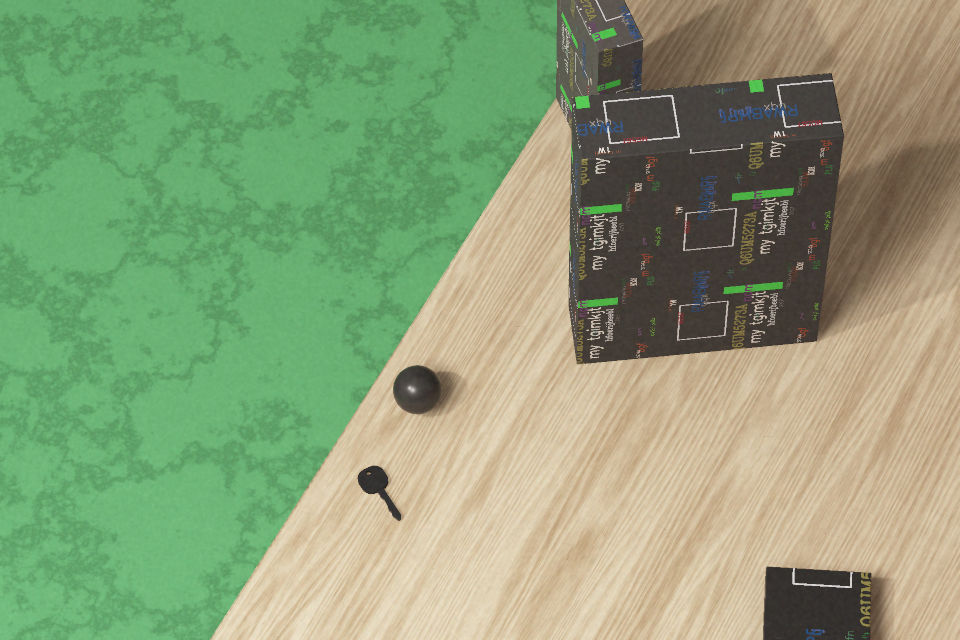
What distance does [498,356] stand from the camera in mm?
2881

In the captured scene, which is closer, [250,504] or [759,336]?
[759,336]

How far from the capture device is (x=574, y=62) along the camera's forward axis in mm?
2910

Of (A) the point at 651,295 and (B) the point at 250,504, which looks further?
(B) the point at 250,504

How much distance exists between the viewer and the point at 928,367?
287.1 cm

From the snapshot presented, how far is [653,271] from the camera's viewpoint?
108.98 inches

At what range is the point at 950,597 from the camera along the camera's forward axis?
9.049ft

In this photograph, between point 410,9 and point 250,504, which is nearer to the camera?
point 250,504

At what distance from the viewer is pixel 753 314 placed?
2.84 m

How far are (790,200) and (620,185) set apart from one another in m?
0.14

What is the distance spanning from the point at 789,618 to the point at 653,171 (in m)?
0.37

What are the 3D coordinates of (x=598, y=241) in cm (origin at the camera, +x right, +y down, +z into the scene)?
(9.2, -6.1, 272.4)

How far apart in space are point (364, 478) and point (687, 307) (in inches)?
11.51

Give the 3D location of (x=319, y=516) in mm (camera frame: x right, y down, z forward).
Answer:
(-128, 156, 2803)

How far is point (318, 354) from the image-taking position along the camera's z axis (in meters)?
3.68

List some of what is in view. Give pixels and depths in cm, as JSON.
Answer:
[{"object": "ball", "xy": [417, 389], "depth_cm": 282.1}]

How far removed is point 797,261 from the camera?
9.115 ft

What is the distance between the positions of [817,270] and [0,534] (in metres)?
1.11
